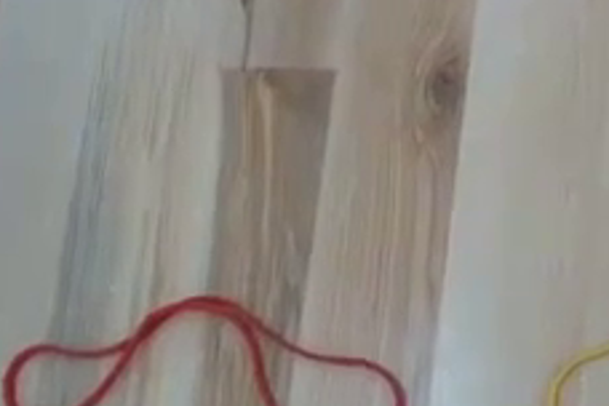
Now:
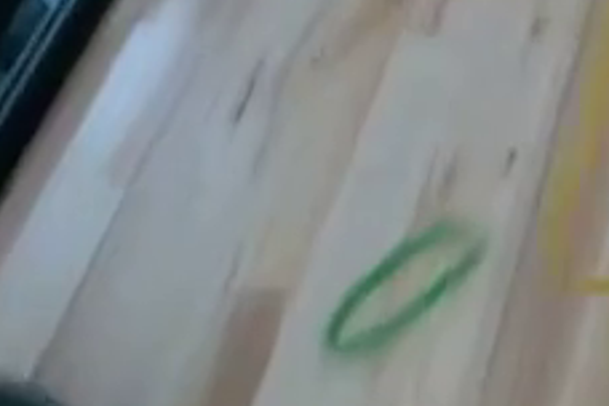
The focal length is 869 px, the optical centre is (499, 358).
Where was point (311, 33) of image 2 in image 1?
out of view
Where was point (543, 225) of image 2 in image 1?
out of view
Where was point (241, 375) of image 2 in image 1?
out of view
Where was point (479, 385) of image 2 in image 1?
out of view
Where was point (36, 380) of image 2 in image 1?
out of view
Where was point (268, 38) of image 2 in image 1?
out of view
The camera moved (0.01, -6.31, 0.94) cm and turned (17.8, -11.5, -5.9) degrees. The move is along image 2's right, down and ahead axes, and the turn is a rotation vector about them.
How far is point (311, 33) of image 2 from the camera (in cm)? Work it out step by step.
Match in image 1: out of view, so can't triangulate
Estimated depth ≈ 45.7 cm
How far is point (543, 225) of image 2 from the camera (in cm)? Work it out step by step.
Match in image 1: out of view, so can't triangulate
Estimated depth ≈ 34.6 cm
